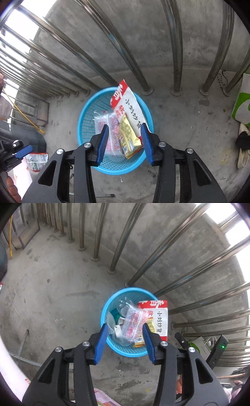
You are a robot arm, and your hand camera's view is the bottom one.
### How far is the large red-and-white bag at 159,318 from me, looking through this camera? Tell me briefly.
Somewhere near 35.5 cm.

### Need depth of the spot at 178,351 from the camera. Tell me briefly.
Its depth is about 6.8 cm.

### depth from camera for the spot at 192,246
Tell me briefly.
About 27.2 cm.

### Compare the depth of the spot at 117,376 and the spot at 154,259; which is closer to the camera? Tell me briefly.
the spot at 154,259

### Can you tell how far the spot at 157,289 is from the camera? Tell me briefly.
I'd say 62.4 cm.

